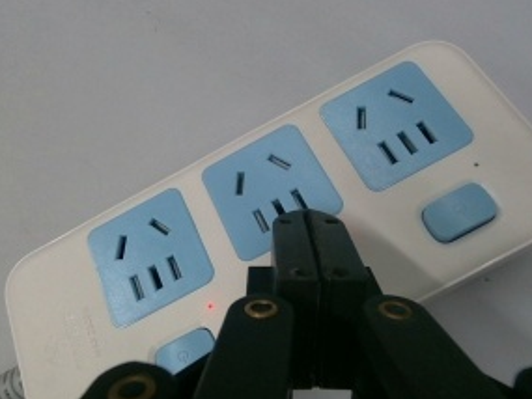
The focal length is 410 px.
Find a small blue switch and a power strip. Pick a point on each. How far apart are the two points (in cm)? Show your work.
Small blue switch: pixel (462, 209), depth ≈ 10.8 cm
Power strip: pixel (409, 153), depth ≈ 11.6 cm
Difference across the image ≈ 1.9 cm
Depth difference = 11.6 - 10.8 = 0.8 cm
Distance = √(difference across the image² + depth difference²) = √(1.9² + 0.8²) = 2.1 cm
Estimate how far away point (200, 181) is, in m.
0.128
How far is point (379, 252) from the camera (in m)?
0.109
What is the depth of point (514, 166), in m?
0.109
